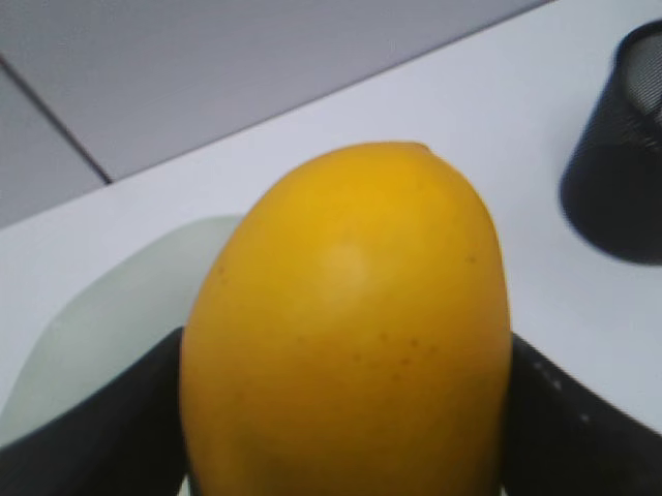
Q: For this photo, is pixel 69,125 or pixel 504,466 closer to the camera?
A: pixel 504,466
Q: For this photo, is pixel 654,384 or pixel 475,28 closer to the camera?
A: pixel 654,384
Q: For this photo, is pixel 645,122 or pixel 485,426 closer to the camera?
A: pixel 485,426
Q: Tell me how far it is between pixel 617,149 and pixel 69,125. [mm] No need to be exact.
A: 275 millimeters
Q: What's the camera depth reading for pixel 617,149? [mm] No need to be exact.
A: 221 millimeters
